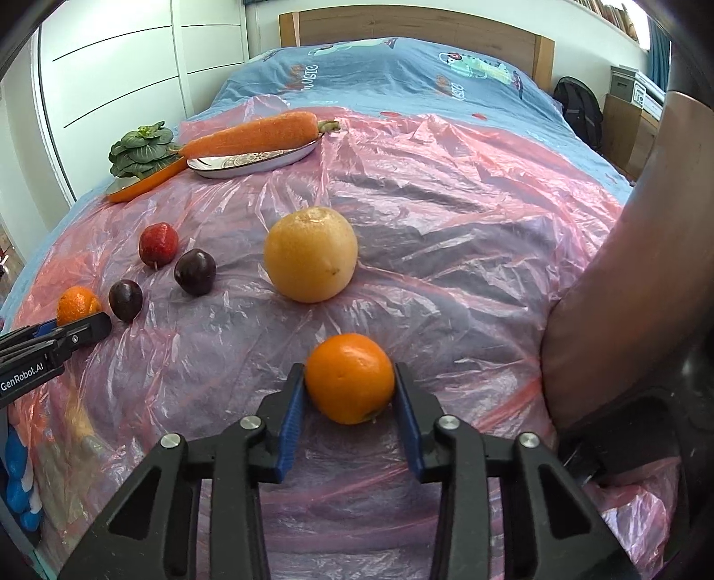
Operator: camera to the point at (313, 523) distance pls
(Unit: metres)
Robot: about 0.077 m
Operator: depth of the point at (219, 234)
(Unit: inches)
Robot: about 7.3 in
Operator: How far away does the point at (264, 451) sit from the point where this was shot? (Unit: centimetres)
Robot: about 6.9 cm
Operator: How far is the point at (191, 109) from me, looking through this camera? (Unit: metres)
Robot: about 0.919 m
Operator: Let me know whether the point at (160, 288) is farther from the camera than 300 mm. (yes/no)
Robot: no
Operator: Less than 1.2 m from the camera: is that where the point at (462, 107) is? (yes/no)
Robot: yes
